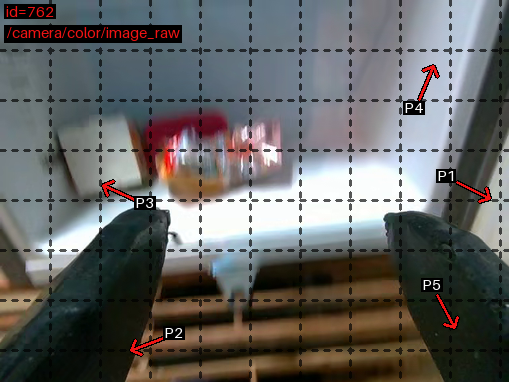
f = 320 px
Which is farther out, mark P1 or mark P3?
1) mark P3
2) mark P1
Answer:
1
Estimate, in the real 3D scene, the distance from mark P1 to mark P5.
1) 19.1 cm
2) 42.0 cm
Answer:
1
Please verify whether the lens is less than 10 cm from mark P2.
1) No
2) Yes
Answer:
2
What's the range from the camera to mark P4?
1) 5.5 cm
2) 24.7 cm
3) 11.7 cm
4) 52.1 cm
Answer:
2
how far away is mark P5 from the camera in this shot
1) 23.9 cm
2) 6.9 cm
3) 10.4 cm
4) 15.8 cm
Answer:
2
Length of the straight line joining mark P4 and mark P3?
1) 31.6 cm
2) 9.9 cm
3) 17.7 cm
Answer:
1
